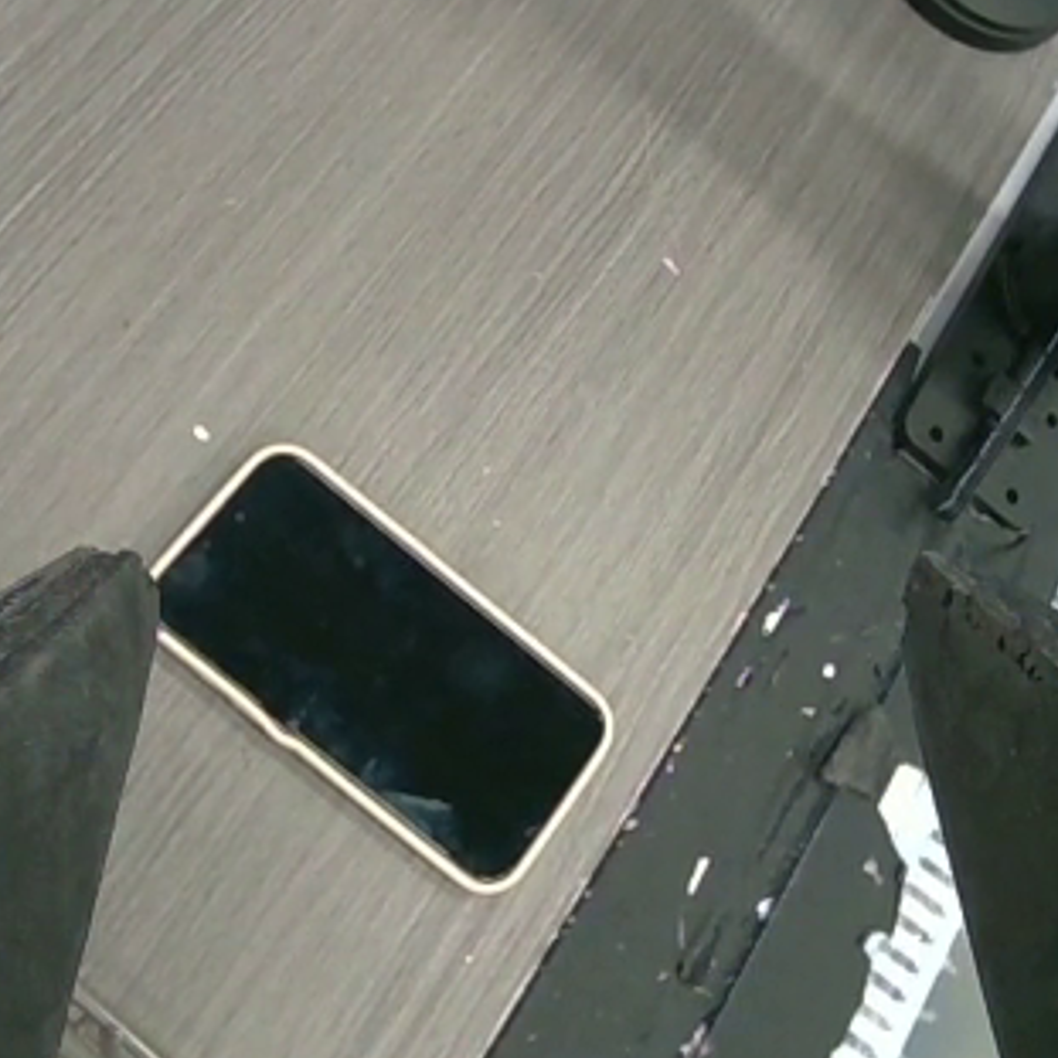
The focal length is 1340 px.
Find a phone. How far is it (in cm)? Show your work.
Position in the image: (341, 637)
Edge pixels: (198, 518), (559, 817)
Apparent size = sqrt((559 - 198)^2 + (817 - 518)^2) = 469 px
Physical size: about 14.9 cm
Depth = focal length * physical size / apparent size = 1340 * 14.9 / 469 = 42.6 cm
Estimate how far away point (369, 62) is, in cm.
48.6
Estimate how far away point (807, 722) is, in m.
0.477
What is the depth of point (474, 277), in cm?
47.8
